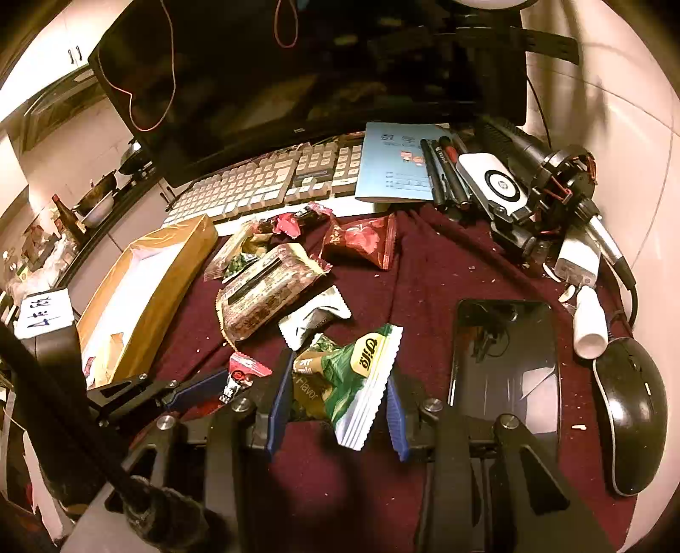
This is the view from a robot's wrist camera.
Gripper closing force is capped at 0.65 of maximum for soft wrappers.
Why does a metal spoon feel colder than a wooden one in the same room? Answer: Metal conducts heat away from your hand faster than wood does.
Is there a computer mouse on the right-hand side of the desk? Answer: Yes, there is.
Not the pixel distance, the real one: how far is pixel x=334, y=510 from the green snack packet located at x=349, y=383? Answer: 0.085 meters
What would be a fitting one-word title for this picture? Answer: Clutter
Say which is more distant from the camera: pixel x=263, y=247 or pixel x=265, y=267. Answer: pixel x=263, y=247
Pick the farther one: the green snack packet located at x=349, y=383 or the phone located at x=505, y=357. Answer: the phone
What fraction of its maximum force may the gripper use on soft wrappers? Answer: It may use up to 0.65 of its maximum force.
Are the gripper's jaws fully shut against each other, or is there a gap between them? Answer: Open, with a gap
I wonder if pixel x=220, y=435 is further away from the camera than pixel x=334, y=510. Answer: no
